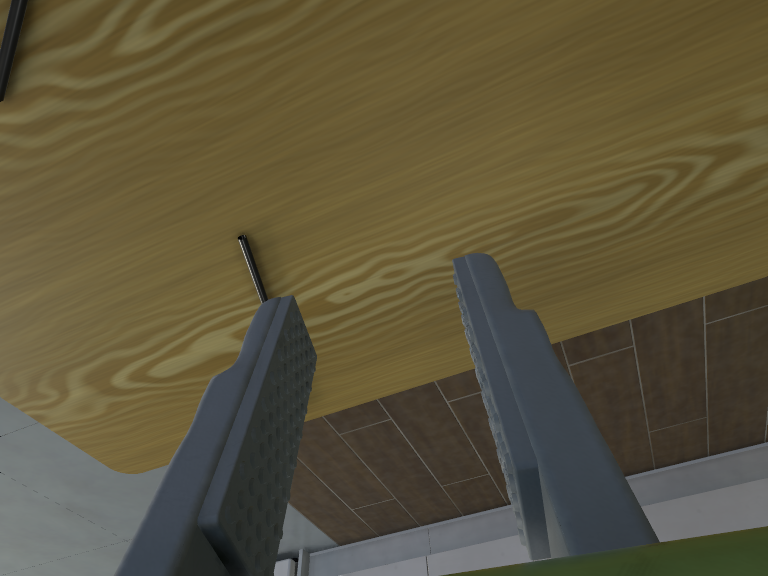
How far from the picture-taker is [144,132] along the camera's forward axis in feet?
0.89

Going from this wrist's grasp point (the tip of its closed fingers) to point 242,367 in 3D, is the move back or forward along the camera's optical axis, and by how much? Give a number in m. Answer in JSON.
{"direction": "back", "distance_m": 0.041}

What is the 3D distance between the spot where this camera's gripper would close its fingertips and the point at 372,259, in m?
0.19

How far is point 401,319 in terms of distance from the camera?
367mm

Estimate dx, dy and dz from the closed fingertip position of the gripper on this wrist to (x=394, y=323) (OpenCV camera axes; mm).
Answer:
(9, 26, 223)

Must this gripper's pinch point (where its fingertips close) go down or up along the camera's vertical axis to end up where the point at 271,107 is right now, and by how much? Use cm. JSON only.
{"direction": "up", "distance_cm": 9.9}

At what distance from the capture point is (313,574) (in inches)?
88.86

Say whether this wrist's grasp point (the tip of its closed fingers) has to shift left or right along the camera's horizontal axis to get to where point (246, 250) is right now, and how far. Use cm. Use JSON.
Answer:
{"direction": "left", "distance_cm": 8.8}

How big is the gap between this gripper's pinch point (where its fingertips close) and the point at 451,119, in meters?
0.16

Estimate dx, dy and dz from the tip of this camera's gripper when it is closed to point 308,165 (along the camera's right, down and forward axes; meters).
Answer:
(-0.043, -0.073, 0.140)

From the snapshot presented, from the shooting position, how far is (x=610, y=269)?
34.5 centimetres

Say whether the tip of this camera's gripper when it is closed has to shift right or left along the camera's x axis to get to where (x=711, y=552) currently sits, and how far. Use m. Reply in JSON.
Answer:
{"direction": "right", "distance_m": 0.028}

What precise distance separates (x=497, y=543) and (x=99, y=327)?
1999 millimetres

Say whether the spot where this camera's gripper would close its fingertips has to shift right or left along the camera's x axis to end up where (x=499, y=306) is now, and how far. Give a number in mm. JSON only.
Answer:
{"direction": "right", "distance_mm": 25}

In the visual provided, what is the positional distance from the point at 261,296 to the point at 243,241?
0.151ft

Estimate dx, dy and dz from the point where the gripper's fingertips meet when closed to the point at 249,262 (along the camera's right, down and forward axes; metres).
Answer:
(-0.087, -0.018, 0.175)

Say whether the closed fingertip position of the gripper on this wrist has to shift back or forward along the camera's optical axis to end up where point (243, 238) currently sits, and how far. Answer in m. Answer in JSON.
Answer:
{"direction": "forward", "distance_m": 0.170}

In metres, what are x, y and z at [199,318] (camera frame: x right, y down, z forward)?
(-0.135, 0.022, 0.358)

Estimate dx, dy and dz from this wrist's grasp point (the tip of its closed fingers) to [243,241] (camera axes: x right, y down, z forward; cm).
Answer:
(-8.8, -3.1, 16.5)
